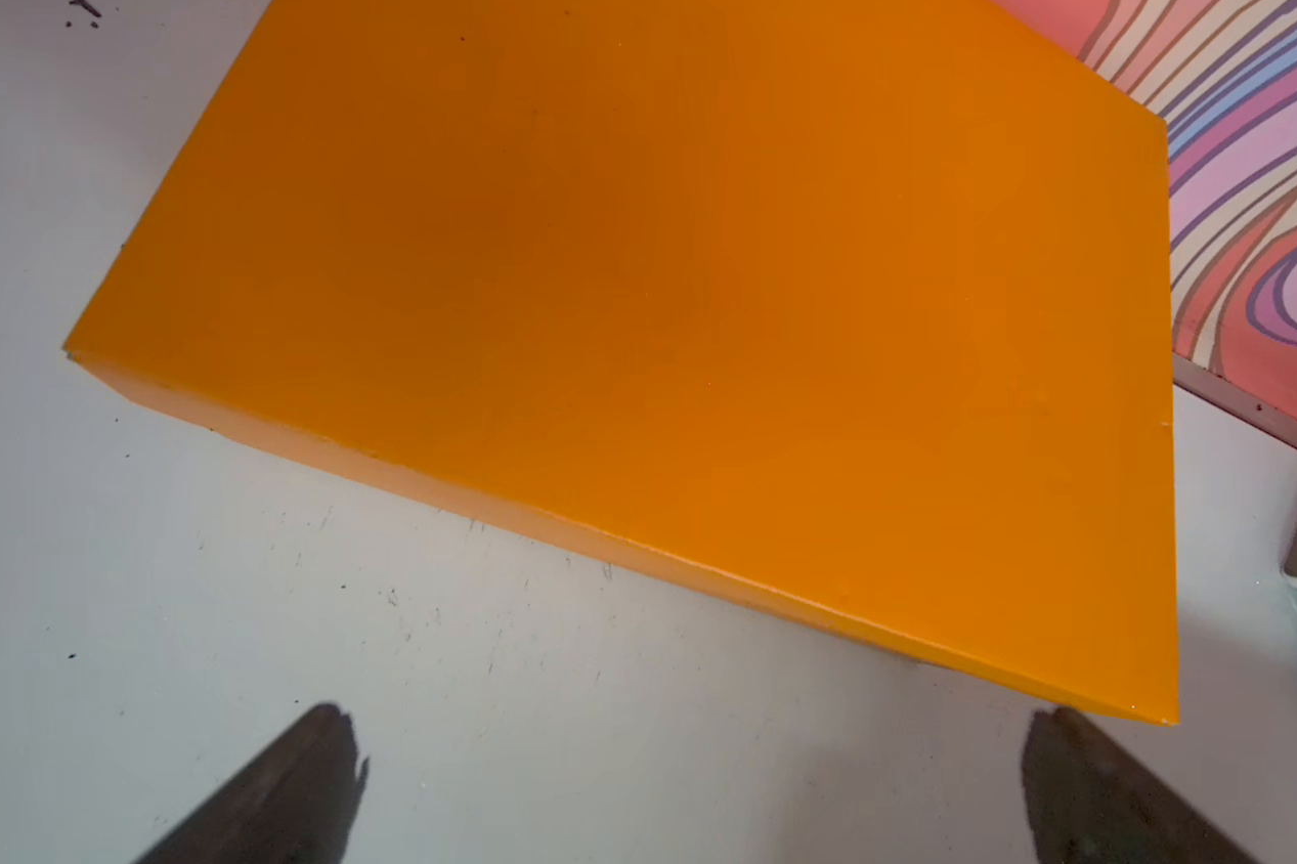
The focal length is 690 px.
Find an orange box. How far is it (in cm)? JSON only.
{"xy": [648, 231], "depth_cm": 20.6}
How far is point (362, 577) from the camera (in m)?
0.263
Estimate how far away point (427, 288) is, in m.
0.177
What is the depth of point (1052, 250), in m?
0.276
